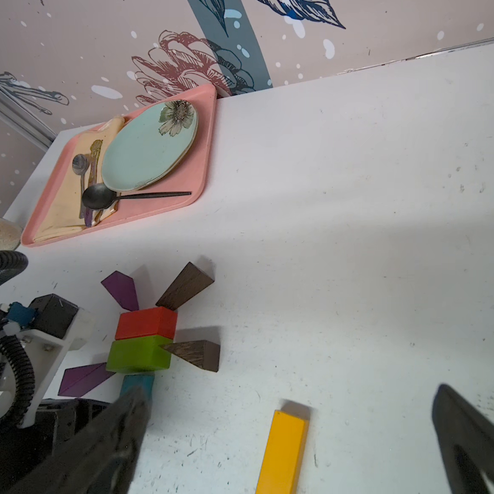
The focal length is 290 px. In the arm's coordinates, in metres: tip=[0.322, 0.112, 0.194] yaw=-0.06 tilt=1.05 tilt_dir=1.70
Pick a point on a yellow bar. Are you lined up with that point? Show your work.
Yellow bar: at (288, 431)
Where the gripper would land if lowered vertically: (355, 418)
Offset right in the image ≈ -0.056 m
Offset up in the image ≈ -0.009 m
Image right, in the arm's axes = (cos(yaw), sin(yaw)) = (cos(-0.06), sin(-0.06)) = (0.998, -0.060)
Image up, in the arm's axes = (-sin(yaw), cos(yaw)) = (0.060, 0.998)
Move = offset right × image right + offset up × image up = -0.056 × (0.998, -0.060) + (-0.009) × (0.060, 0.998) = (-0.056, -0.006) m
New position = tip + move = (0.322, 0.112) + (-0.056, -0.006) = (0.266, 0.106) m
Distance to move = √((-0.056)² + (-0.006)²) = 0.056 m
Lined up (within 0.02 m)? 0.056 ≥ 0.02, so no
